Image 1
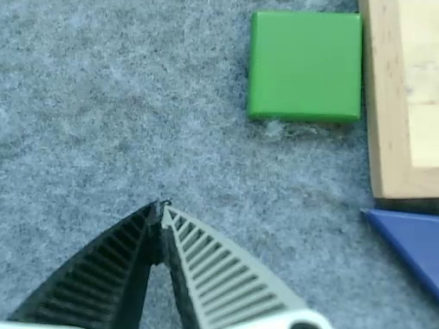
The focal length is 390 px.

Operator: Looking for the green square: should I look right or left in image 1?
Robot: Right
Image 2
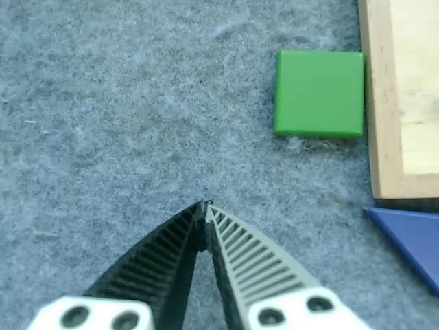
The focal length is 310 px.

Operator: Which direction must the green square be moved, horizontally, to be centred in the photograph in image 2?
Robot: Left
